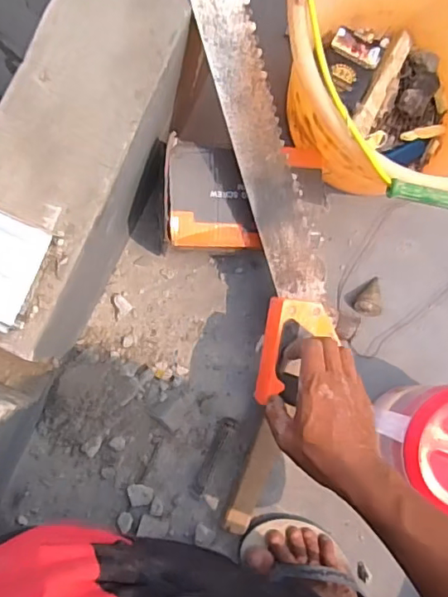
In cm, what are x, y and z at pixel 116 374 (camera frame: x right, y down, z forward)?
(-12.7, 9.3, 63.0)

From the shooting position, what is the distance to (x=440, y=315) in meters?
0.701

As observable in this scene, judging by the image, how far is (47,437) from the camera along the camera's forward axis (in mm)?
621

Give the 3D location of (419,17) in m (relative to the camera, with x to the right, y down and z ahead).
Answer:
(0.242, -0.341, 0.679)

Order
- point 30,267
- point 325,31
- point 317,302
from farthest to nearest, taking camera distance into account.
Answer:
point 325,31 > point 317,302 > point 30,267

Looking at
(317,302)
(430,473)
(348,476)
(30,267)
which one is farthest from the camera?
(317,302)

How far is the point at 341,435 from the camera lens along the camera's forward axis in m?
0.463

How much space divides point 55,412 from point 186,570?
14.68 inches

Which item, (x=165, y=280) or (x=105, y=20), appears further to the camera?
(x=165, y=280)

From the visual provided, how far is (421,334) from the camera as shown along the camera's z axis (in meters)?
0.700

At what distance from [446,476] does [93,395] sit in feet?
1.336

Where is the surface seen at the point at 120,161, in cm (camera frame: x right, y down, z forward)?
(-8.4, -11.0, 45.6)

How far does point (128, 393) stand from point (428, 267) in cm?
42.7

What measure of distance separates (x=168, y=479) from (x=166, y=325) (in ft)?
0.627

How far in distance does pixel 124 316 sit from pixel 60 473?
201mm

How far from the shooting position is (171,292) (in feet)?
2.176

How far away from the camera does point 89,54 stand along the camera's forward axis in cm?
45.9

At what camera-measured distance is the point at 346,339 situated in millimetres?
654

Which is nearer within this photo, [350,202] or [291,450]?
[291,450]

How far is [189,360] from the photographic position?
65.7 cm

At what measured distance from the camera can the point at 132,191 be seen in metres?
0.548

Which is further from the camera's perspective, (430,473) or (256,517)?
(256,517)

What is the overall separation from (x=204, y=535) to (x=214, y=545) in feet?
0.067
